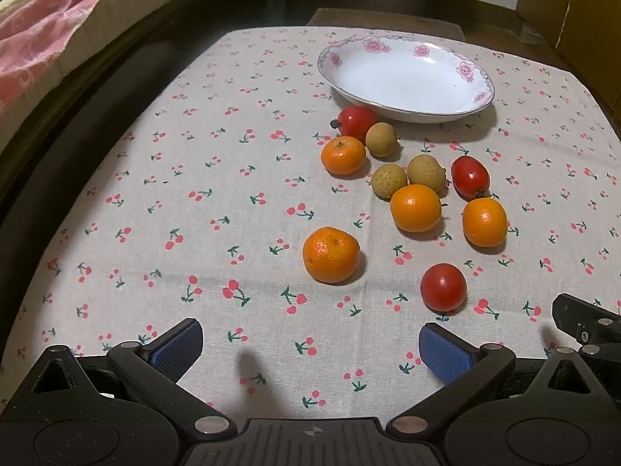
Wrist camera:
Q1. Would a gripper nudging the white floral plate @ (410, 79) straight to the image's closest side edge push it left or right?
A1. right

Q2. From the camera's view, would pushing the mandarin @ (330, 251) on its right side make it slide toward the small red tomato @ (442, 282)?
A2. no

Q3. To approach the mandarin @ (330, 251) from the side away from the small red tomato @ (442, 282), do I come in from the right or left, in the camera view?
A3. left

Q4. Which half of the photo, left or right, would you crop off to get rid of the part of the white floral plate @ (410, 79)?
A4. right

